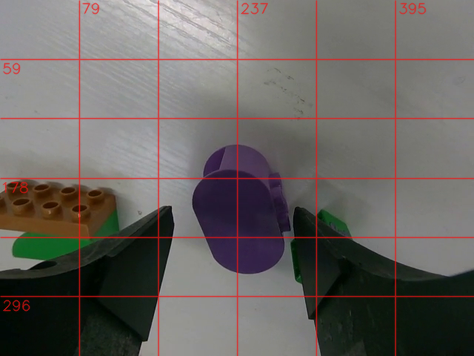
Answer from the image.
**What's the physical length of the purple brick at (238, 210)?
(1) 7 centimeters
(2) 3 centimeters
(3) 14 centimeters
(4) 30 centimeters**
(1) 7 centimeters

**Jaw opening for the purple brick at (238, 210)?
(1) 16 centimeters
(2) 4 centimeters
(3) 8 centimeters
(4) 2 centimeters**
(2) 4 centimeters

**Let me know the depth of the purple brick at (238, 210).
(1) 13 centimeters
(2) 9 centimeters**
(1) 13 centimeters

